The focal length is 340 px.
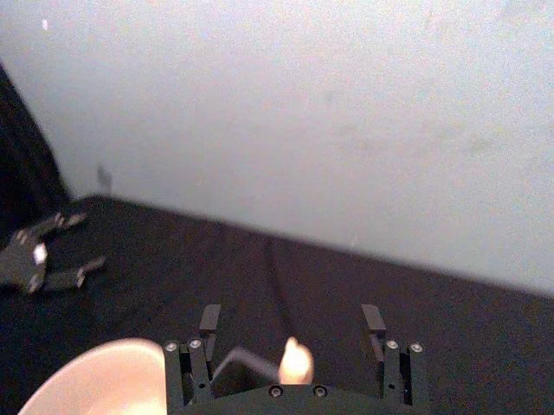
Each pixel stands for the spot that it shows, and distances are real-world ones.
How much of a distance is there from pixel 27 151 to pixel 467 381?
0.999 m

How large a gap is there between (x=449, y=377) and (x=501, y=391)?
4.0 centimetres

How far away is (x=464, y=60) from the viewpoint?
1.007ft

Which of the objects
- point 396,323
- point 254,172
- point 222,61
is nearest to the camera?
point 396,323

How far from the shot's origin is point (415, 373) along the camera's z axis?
120 millimetres

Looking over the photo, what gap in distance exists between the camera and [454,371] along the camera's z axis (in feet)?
1.028

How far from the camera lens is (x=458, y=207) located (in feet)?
1.248

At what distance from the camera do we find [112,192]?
815 millimetres

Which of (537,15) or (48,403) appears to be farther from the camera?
(48,403)

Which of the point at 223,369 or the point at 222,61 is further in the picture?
the point at 222,61

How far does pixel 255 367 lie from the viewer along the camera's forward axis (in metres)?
0.213

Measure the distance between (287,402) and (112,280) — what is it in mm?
505

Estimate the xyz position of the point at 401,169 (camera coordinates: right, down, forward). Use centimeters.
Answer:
(14.6, -4.5, 39.4)

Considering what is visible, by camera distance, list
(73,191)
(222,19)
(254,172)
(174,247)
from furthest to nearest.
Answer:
(73,191) → (174,247) → (254,172) → (222,19)

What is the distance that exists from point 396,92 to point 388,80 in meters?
0.015

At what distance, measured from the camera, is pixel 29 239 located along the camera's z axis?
1.225ft

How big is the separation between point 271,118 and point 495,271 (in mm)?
333

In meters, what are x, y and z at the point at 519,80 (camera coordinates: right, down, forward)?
(0.212, -0.110, 0.293)

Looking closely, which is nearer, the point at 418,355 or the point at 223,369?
the point at 418,355

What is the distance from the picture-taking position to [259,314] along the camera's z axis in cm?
41.4

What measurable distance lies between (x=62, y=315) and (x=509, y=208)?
57.4cm

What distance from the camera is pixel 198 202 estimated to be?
2.119 feet

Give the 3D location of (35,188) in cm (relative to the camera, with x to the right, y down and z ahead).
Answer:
(-61.9, -4.9, 87.1)
